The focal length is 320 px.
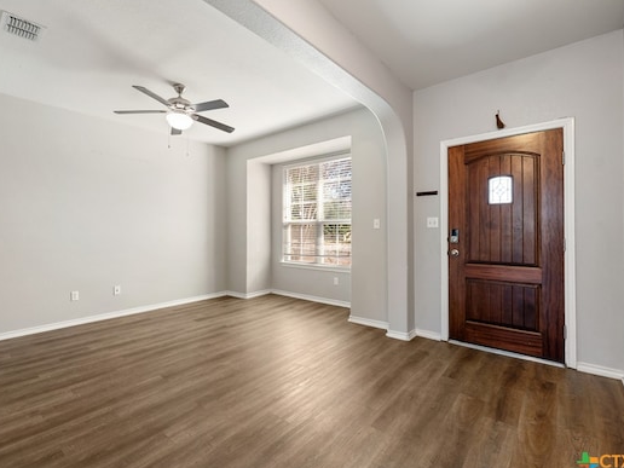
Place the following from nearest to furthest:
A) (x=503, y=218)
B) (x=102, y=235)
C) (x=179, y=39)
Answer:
1. (x=179, y=39)
2. (x=503, y=218)
3. (x=102, y=235)

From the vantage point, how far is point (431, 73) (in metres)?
3.34

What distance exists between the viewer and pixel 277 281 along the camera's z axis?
612 cm

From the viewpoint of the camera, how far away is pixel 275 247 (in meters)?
6.18

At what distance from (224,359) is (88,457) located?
1.35 metres

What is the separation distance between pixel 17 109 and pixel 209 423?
13.6 feet

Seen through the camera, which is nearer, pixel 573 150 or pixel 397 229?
pixel 573 150

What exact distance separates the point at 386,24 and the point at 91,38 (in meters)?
2.38

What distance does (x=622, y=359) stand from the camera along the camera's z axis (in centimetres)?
275

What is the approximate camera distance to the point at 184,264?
5295 millimetres

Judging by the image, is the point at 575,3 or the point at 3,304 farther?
the point at 3,304

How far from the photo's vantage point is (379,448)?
1886 millimetres

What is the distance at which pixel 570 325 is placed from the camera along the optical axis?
293 cm

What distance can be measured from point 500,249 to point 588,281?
0.68m

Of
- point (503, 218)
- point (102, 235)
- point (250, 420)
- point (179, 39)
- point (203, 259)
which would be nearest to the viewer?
point (250, 420)

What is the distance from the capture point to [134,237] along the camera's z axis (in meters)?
4.63

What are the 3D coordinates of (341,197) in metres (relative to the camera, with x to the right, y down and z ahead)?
(0.47, -0.60, 5.29)

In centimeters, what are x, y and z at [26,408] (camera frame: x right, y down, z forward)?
(-202, 122, 217)

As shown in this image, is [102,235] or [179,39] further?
[102,235]

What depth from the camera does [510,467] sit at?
69.8 inches

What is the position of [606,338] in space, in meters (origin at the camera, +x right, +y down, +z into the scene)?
(2.41, 0.85, 2.81)

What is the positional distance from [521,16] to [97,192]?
4.95 meters

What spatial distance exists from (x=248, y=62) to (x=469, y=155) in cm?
238
